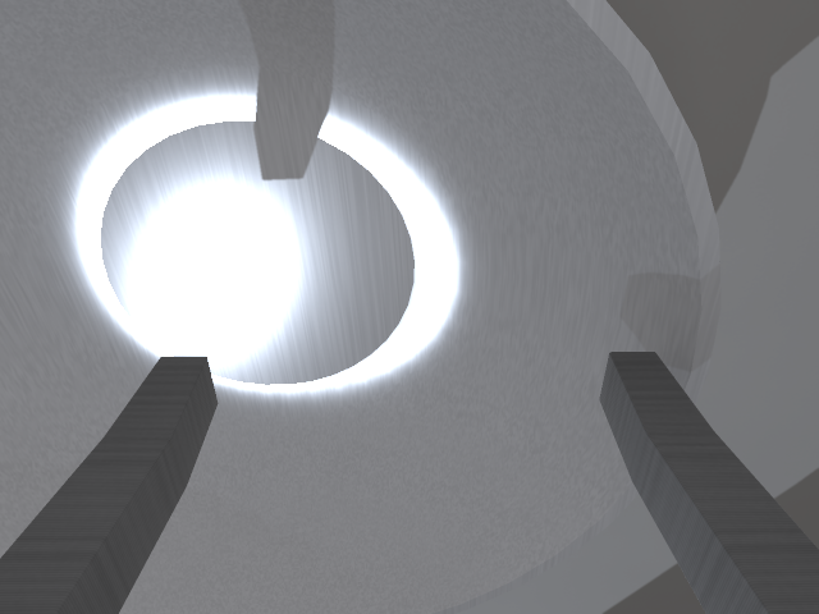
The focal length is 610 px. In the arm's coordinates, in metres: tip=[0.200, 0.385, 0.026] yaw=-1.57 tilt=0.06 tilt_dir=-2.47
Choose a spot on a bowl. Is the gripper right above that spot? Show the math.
Bowl: pixel (346, 280)
Spot straight below the gripper: (401, 260)
Gap right in the picture: about -0.013 m
Gap up in the picture: about -0.005 m
Picture right, in the arm's axes = (cos(yaw), sin(yaw)) = (cos(-1.57), sin(-1.57)) = (0.001, -1.000)
Picture up, in the arm's axes = (-sin(yaw), cos(yaw)) = (1.000, 0.001)
Move = gap right * picture right + gap up * picture up = -0.013 * (0.001, -1.000) + (-0.005) * (1.000, 0.001) = (-0.005, 0.013) m
Goal = tip + move = (0.200, 0.385) + (-0.005, 0.013) = (0.195, 0.398) m
Length of the move = sqrt((-0.005)^2 + 0.013^2) = 0.014 m
Lined up (within 0.02 m)? 0.014 < 0.02, so yes
